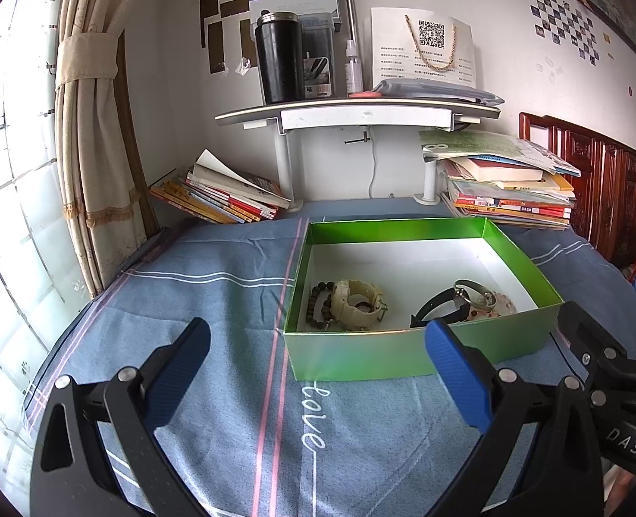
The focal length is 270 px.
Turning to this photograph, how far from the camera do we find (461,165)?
17.04 inches

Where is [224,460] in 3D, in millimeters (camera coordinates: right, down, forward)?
(-78, 173, 166)

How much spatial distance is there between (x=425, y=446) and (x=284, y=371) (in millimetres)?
155

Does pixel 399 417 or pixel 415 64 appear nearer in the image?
pixel 399 417

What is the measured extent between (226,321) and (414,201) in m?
0.519

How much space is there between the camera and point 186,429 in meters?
0.189

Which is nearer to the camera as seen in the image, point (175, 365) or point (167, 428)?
point (175, 365)

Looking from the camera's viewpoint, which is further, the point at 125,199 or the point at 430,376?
the point at 125,199

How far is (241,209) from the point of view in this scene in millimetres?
540

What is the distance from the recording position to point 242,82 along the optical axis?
1.723 ft

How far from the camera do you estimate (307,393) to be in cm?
22.8

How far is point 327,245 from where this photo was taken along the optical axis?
38.4 centimetres

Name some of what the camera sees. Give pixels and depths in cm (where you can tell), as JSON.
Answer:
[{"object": "blue cloth", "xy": [213, 402], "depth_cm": 21.9}, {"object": "cream watch", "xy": [358, 302]}, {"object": "dark bead bracelet", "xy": [319, 305]}]

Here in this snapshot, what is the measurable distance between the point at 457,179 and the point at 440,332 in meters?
0.449

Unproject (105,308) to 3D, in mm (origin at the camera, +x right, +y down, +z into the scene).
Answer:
(-355, 89, 334)

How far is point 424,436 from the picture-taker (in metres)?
0.174

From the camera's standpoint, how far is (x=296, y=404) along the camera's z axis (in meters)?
0.218

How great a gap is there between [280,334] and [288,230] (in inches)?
10.09
